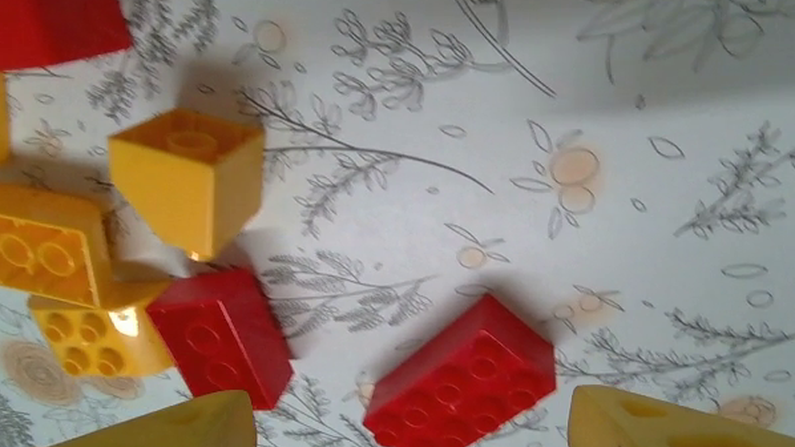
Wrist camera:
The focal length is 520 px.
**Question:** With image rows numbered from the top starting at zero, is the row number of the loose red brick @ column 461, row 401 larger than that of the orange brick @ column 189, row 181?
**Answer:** yes

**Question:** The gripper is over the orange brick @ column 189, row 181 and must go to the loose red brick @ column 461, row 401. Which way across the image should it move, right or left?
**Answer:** right

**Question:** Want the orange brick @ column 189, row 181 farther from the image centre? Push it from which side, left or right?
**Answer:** right

